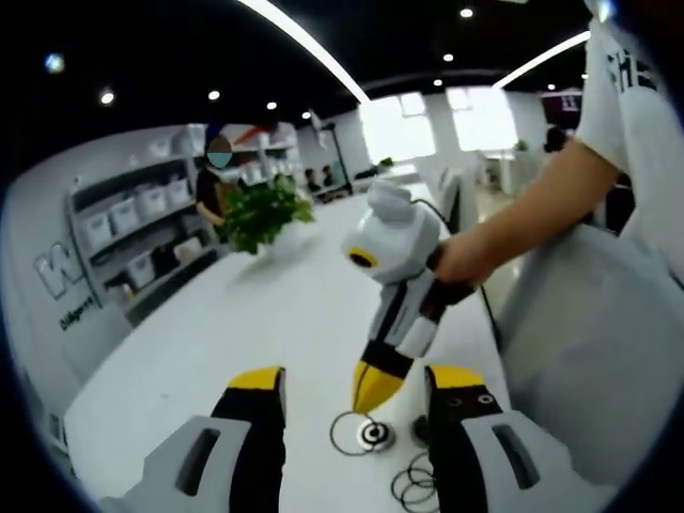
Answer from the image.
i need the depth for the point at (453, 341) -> 29.9 cm.
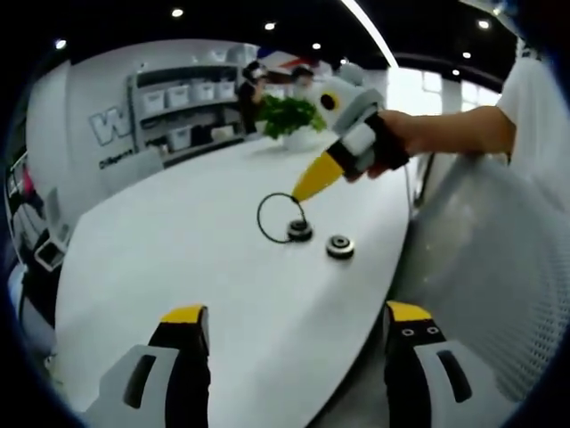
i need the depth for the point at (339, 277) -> 23.8 cm.
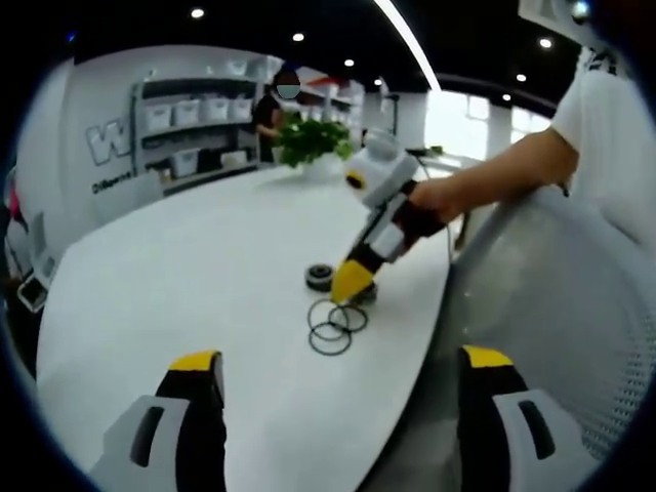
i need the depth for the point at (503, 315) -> 17.9 cm.
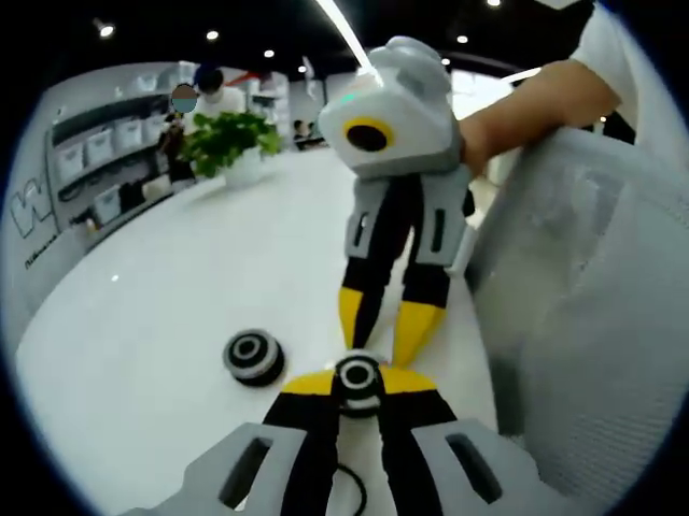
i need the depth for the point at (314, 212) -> 40.1 cm.
